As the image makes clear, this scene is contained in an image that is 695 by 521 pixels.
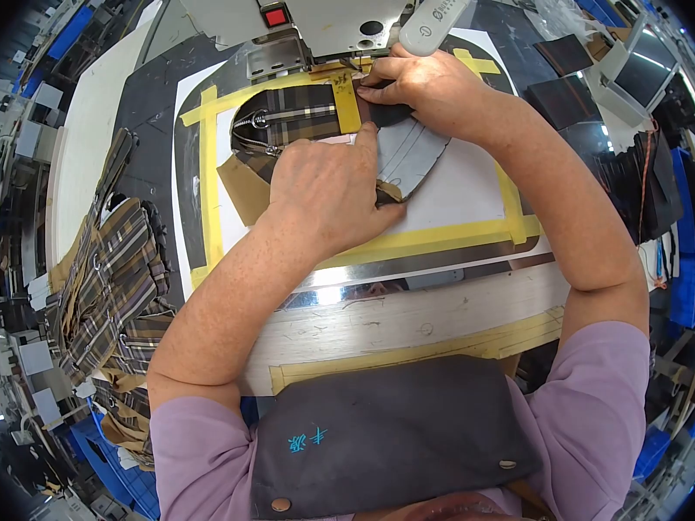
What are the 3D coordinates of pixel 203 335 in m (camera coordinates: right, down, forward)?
(-0.126, 0.065, 0.203)

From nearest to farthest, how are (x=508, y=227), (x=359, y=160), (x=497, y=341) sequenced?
(x=359, y=160) → (x=508, y=227) → (x=497, y=341)

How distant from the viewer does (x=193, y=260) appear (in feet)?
0.88

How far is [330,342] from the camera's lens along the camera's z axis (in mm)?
287

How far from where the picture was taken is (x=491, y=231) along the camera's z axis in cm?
25.4

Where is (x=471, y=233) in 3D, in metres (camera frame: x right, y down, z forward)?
(0.128, -0.028, 0.254)

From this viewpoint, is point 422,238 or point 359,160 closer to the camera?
point 359,160

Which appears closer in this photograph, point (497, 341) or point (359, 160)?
point (359, 160)

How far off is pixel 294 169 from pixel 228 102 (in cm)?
17.5

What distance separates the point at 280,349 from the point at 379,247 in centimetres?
16.1

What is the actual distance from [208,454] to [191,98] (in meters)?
0.40

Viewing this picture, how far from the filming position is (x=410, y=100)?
197 millimetres

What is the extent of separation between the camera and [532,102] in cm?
24.1

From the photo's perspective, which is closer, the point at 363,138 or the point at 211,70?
the point at 363,138

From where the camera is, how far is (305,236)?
19.4 cm

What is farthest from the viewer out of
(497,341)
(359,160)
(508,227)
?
(497,341)

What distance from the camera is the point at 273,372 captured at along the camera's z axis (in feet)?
0.95

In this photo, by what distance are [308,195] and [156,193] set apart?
0.23m

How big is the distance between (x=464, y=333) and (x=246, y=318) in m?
0.23

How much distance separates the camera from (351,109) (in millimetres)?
252

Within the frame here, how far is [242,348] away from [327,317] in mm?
99

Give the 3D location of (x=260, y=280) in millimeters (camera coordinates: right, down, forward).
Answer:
(-65, 15, 194)

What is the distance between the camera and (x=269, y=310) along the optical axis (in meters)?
0.21
